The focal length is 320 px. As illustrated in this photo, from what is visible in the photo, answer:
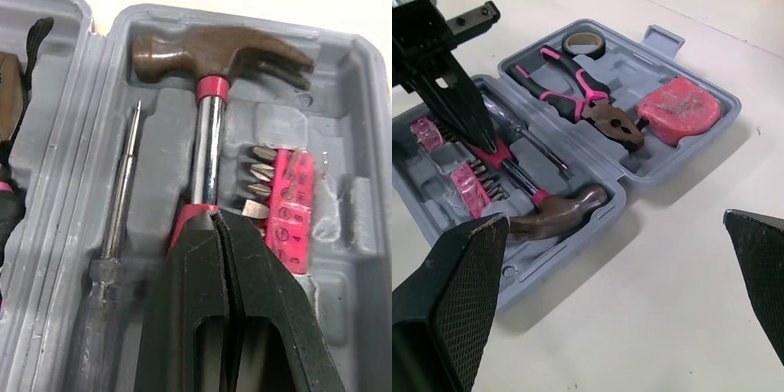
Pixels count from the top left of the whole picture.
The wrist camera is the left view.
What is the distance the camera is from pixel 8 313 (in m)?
0.10

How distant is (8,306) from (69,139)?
60 mm

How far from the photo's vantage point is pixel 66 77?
0.13 m

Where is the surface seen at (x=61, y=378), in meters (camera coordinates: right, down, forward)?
(-0.040, 0.054, 0.093)

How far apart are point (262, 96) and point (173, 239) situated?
80 millimetres

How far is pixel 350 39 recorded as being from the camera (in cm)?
14.4

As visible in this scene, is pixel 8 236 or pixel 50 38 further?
pixel 50 38

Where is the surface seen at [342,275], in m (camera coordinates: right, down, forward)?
(0.053, 0.029, 0.118)

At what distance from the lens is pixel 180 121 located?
12.7cm

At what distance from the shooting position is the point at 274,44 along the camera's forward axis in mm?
131

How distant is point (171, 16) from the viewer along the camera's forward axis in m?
0.14

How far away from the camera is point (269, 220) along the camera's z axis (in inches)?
4.45

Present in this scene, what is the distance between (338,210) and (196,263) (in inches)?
2.96

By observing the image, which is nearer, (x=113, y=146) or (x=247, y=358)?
(x=247, y=358)

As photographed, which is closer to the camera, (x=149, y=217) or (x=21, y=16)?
(x=149, y=217)

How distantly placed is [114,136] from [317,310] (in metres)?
0.10

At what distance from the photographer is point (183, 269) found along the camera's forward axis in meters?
0.07
